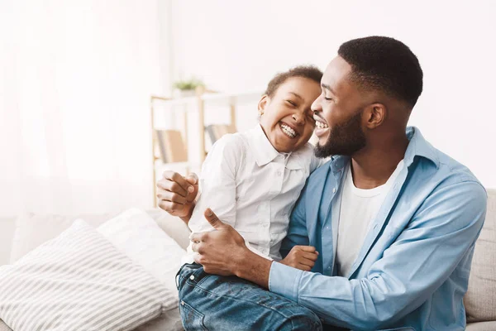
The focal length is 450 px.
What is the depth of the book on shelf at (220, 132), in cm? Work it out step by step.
Endpoints: (209, 139), (233, 126)
Real span ≈ 20.6 cm
Span in pixels = sqrt((233 - 209)^2 + (139 - 126)^2) = 27 px
Distance = focal length * real span / span in pixels = 450 * 20.6 / 27 = 343.3 cm
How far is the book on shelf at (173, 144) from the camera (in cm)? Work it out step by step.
Endpoints: (169, 129), (169, 163)
Real span ≈ 27.3 cm
Span in pixels = 163 - 129 = 34 px
Distance = focal length * real span / span in pixels = 450 * 27.3 / 34 = 361.3 cm
